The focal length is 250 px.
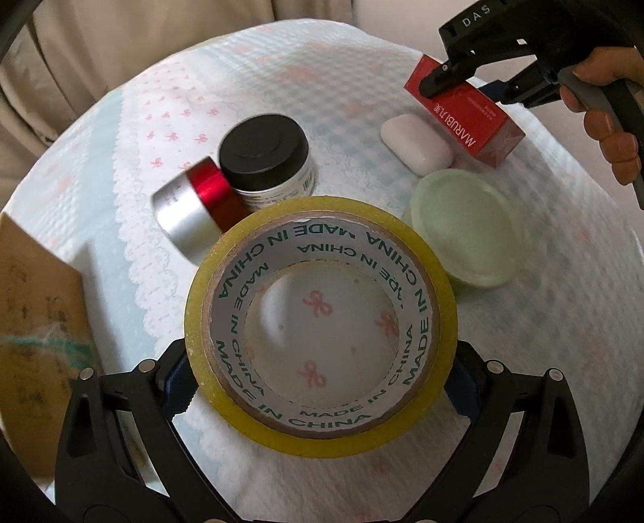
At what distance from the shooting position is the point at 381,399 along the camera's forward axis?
0.226ft

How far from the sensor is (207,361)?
0.228 ft

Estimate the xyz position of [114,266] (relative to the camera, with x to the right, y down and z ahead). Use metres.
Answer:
(-0.134, 0.007, 0.120)

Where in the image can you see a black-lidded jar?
[268,155]

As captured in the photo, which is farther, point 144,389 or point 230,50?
point 230,50

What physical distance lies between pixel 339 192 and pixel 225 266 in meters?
0.09

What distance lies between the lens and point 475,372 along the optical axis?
65 millimetres

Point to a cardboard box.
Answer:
[36,306]

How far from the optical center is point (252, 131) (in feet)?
0.38

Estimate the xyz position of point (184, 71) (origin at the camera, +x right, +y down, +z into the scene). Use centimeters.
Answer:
(-16.5, -22.3, 20.4)

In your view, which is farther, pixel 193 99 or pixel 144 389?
pixel 193 99

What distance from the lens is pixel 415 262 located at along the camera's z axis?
79 millimetres

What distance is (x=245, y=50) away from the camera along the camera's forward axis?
0.22 meters

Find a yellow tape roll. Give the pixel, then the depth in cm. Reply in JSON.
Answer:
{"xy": [226, 290], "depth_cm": 8.0}

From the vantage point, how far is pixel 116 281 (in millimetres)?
116

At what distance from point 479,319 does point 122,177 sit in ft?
0.85

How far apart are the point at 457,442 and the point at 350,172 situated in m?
0.17

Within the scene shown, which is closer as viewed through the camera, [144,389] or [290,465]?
[144,389]

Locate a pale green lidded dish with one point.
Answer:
(469, 227)

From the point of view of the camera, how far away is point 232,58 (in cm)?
21.0

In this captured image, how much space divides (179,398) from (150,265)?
86 millimetres
